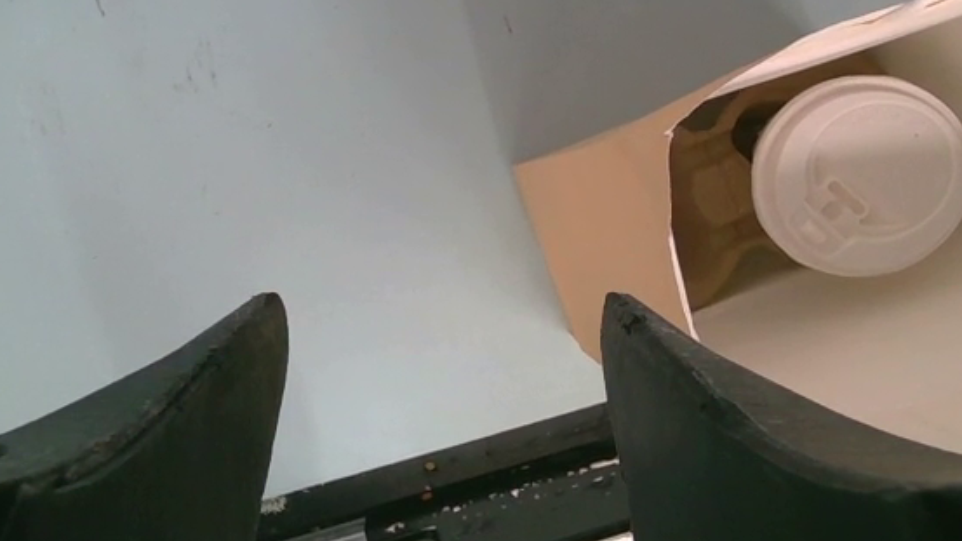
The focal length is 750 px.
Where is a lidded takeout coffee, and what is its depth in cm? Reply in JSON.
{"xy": [861, 171], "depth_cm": 32.5}
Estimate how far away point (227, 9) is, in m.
0.435
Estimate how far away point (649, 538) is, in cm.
11.4
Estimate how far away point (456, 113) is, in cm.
44.7
